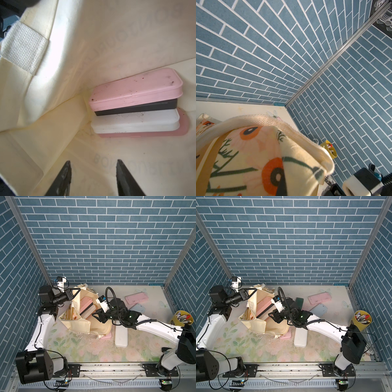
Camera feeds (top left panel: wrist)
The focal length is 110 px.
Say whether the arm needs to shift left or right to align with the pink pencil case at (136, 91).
Right.
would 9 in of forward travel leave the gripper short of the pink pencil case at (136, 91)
No.
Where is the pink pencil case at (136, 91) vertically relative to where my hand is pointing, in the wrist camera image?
0.4 in up.
